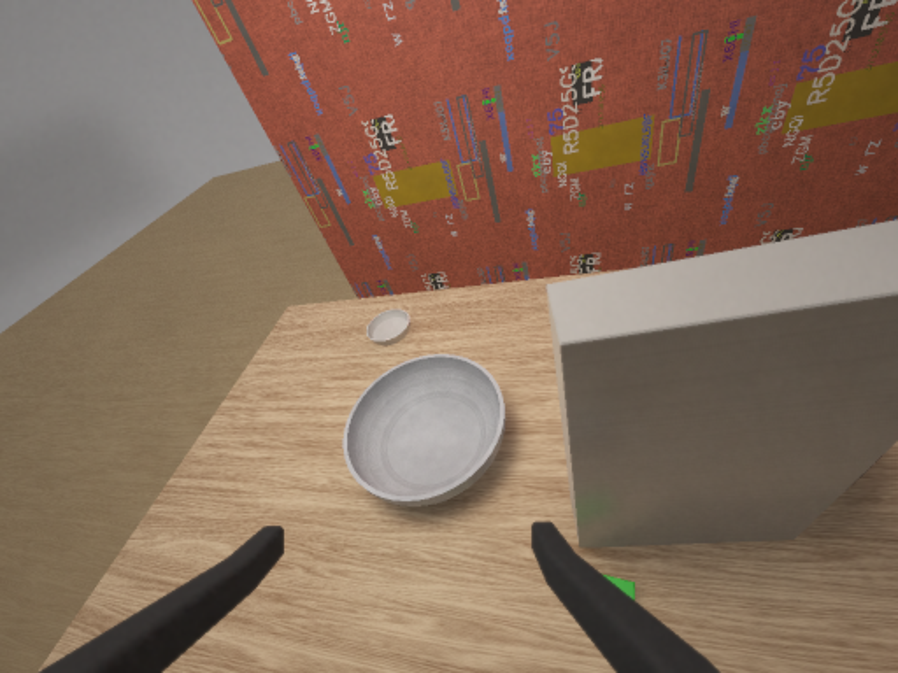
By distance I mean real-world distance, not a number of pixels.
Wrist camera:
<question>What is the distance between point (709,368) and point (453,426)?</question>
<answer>31.3 cm</answer>
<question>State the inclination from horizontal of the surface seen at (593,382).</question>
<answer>90 degrees</answer>
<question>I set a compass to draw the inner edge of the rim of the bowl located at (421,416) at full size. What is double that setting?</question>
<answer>17.1 cm</answer>
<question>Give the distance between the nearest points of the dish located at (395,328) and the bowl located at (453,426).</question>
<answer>9.5 cm</answer>
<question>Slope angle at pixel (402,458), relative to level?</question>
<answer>0 degrees</answer>
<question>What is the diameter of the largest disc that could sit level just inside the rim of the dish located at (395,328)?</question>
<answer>6.7 cm</answer>
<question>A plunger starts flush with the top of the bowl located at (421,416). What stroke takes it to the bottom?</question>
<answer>4.4 cm</answer>
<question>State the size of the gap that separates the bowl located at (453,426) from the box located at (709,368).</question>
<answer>7.1 cm</answer>
